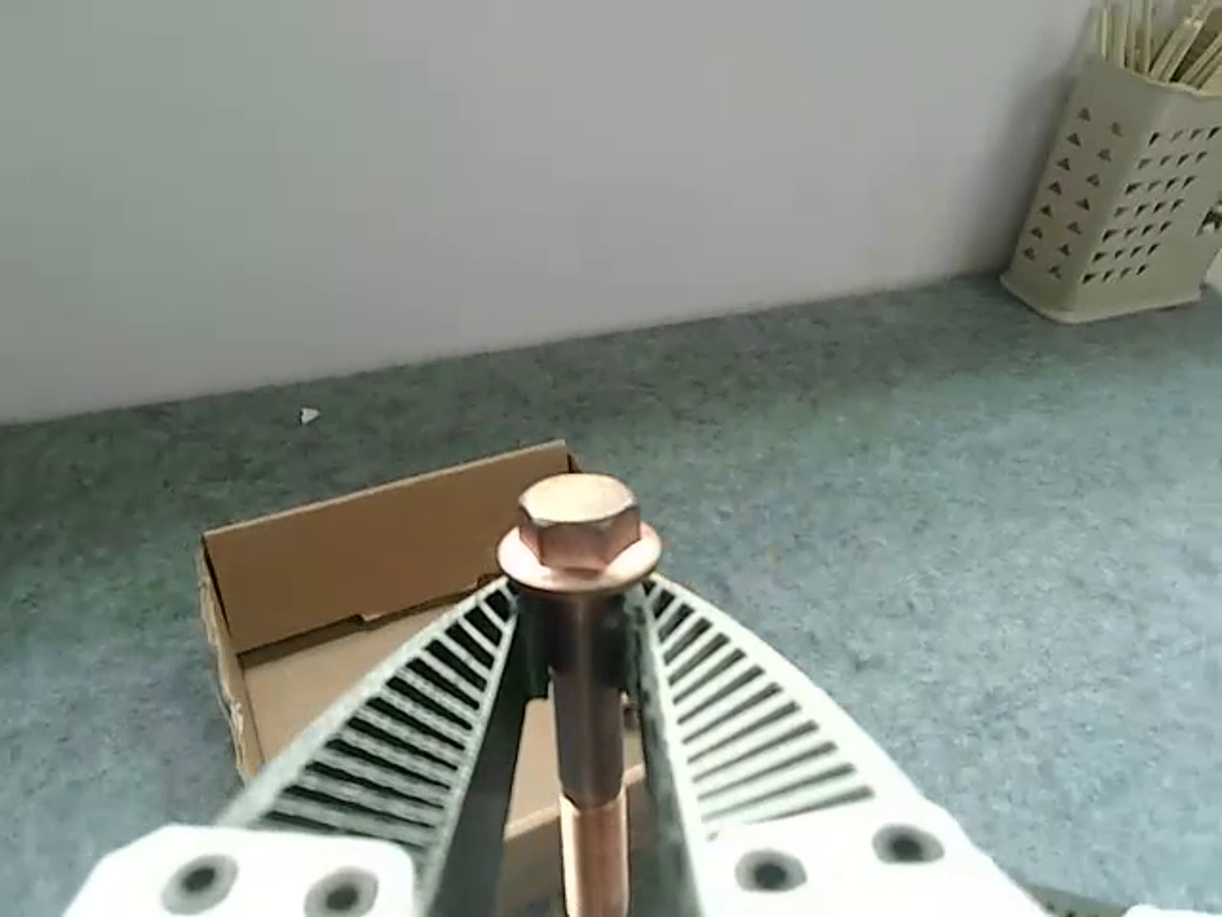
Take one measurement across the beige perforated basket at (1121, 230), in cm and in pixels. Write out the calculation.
Real size ≈ 15.9 cm
Edge pixels: (1089, 319), (1177, 87)
Size in pixels = √((1177 - 1089)² + (319 - 87)²) = 248 px
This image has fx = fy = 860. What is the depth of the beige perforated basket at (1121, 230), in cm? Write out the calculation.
Distance from the camera = focal length · real size / size in pixels = 860 · 15.9 / 248 = 55.1 cm
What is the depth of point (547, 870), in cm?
26.9
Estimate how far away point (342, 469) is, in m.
0.430
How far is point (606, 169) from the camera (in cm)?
47.8
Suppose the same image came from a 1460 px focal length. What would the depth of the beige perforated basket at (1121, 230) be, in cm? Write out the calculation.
Distance from the camera = focal length · real size / size in pixels = 1460 · 15.9 / 248 = 93.6 cm
